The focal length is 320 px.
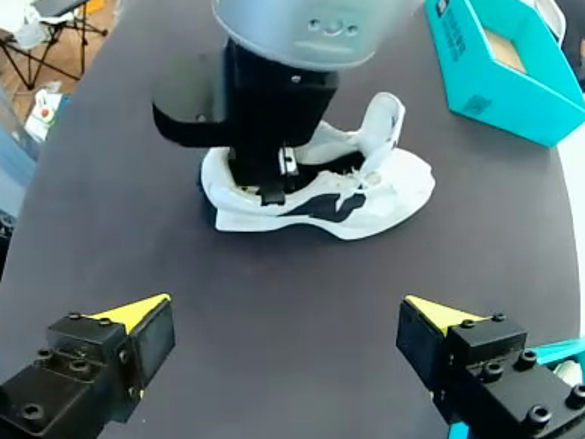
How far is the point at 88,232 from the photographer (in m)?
0.35

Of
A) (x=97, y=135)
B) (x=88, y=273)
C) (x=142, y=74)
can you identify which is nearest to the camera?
(x=88, y=273)

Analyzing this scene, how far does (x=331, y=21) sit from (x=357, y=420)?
39.9cm

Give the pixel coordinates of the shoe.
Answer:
(365,193)

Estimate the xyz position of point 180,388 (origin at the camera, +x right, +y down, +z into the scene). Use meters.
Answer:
(-0.126, 0.197, 0.314)

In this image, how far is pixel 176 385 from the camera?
1.032 ft

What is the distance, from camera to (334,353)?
0.35 meters

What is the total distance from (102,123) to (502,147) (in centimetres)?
68.8

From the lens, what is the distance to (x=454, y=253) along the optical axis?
1.358 feet

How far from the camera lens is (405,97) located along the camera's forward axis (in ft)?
1.60

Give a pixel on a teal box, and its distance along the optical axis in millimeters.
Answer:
(492, 56), 367 millimeters

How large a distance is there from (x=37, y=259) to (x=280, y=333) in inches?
13.17

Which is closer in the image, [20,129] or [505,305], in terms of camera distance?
[505,305]

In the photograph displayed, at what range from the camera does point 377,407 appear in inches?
13.27

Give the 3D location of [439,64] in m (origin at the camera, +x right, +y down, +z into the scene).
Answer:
(0.299, -0.304, 0.536)

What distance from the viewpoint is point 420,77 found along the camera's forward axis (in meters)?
0.51

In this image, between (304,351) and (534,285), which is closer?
(304,351)

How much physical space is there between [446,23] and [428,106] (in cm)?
21.2

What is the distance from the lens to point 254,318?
1.158 ft
